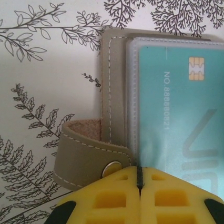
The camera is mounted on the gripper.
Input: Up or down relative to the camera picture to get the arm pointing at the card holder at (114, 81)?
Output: Up.
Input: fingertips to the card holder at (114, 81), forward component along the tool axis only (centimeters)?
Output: Approximately 2.1 cm.
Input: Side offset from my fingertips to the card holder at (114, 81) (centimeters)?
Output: Left by 1.2 cm.
